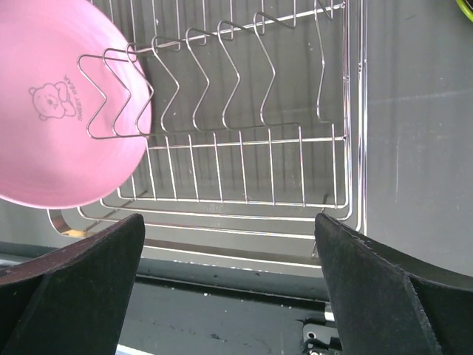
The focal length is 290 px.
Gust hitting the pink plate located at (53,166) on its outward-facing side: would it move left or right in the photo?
right
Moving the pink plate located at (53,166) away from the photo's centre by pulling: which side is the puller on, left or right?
left
